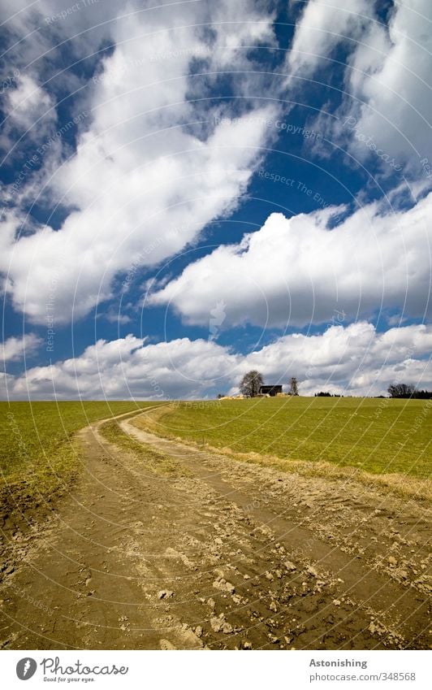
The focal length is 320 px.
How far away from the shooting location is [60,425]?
1841 inches

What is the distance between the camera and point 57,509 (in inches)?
540

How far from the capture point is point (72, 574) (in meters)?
8.88

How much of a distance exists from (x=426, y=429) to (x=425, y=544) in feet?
142

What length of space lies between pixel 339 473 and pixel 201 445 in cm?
1482

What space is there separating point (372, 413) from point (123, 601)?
231ft

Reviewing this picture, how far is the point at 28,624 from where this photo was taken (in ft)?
23.0

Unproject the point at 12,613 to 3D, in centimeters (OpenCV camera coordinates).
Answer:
(-471, 621, 738)

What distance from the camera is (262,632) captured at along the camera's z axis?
6.64 m

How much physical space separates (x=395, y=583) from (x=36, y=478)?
1836cm

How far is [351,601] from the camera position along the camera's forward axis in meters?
7.64

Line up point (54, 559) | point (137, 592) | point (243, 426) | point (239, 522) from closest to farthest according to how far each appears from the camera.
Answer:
point (137, 592)
point (54, 559)
point (239, 522)
point (243, 426)

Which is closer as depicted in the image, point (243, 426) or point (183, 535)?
point (183, 535)

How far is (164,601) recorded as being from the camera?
300 inches

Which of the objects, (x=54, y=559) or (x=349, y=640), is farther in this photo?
(x=54, y=559)

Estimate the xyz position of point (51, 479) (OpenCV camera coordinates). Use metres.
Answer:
(-9.40, 7.66, 18.23)

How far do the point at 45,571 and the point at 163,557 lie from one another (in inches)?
131

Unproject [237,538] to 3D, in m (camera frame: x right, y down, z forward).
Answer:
(0.73, 6.58, 10.85)

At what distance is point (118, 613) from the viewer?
23.8 feet

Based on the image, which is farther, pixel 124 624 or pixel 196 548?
pixel 196 548

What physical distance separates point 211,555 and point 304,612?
10.8 ft

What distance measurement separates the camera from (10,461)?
2325cm

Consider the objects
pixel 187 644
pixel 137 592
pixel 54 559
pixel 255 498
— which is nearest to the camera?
pixel 187 644
